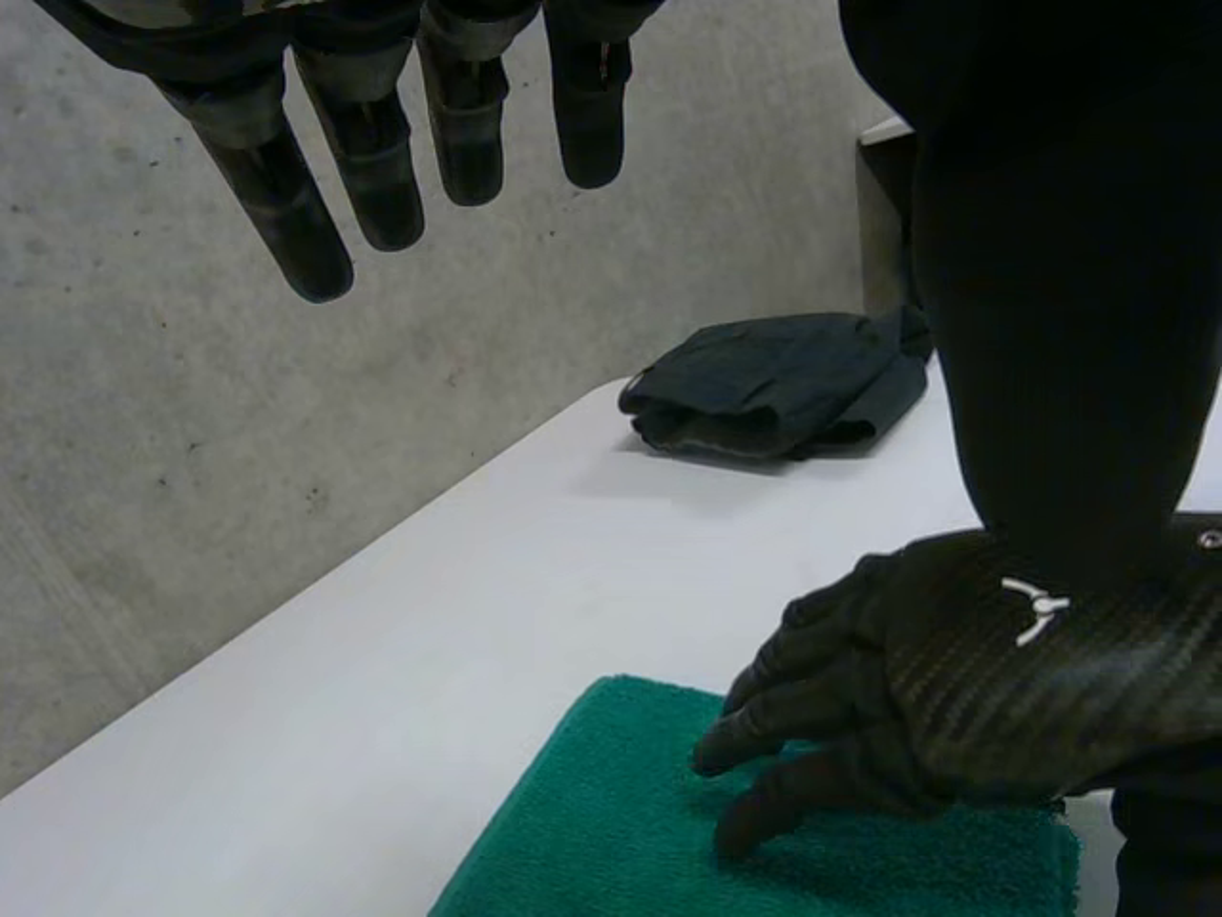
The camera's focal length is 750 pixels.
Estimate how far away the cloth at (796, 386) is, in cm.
65.0
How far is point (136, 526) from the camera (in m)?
0.619
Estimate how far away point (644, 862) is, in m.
0.290
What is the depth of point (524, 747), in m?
0.409
